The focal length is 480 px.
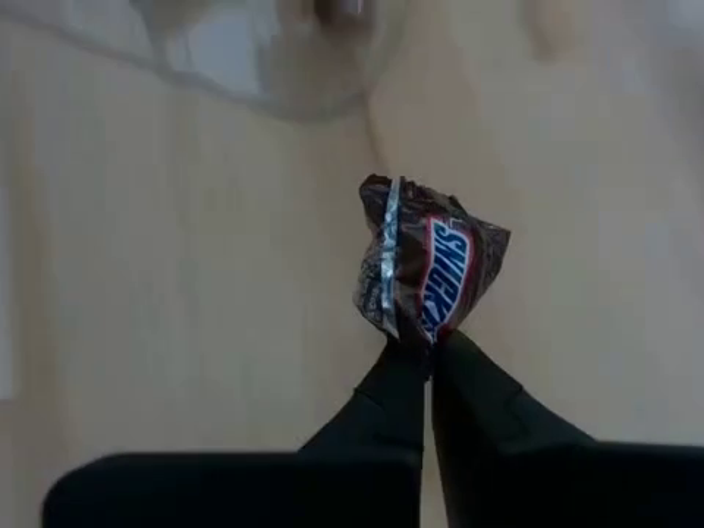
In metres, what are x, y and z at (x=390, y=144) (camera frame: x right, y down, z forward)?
(0.014, -0.044, 0.176)

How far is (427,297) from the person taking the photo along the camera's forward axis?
0.298 ft

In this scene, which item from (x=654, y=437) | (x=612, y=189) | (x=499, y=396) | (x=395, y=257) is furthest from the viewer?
(x=612, y=189)

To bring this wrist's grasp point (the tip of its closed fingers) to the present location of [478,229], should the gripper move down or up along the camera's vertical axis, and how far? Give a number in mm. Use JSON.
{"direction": "up", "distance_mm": 27}

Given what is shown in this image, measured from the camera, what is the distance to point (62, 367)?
0.16 m

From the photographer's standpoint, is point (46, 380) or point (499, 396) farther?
point (46, 380)

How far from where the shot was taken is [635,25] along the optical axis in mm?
189

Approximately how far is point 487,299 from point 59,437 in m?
0.14

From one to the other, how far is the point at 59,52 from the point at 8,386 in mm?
125

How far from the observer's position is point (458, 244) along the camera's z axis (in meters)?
0.10

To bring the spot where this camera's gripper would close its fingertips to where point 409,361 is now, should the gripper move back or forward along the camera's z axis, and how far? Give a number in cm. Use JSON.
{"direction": "back", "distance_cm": 2.3}

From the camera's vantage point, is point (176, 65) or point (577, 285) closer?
point (577, 285)

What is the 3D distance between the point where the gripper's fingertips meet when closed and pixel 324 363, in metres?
0.06

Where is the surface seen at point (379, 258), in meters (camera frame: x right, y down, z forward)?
(0.005, -0.001, 0.094)

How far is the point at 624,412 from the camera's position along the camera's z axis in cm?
15.2

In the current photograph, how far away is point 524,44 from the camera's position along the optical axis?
18.7 cm

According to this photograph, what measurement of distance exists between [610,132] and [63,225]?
0.664 ft

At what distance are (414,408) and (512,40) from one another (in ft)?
0.56

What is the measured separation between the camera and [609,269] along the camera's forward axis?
16.4 cm

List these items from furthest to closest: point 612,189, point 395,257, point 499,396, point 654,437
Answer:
1. point 612,189
2. point 654,437
3. point 395,257
4. point 499,396

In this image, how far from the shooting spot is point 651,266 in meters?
0.16

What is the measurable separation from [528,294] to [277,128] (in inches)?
4.26

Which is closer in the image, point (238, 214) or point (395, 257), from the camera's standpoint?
point (395, 257)

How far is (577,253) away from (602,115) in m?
0.06

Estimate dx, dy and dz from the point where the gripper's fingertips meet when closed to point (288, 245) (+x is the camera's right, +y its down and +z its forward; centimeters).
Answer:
(-3.6, -2.6, 5.8)

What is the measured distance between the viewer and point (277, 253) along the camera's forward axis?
0.545 ft

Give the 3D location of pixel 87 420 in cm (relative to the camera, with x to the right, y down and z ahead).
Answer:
(-8.4, 5.0, 15.3)
